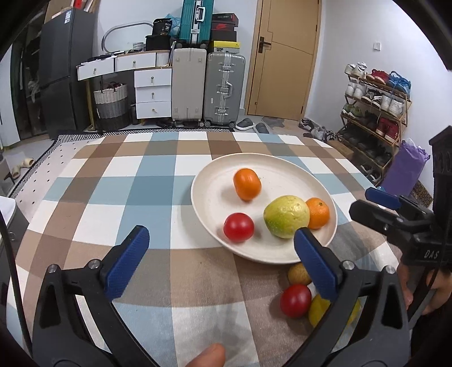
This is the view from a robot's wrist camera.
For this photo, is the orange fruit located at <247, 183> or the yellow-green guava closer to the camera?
the yellow-green guava
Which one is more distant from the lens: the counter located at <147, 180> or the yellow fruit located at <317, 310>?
the counter
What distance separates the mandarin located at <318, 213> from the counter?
approximately 24.5 cm
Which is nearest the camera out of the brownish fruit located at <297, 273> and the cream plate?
the brownish fruit
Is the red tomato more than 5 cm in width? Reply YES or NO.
NO
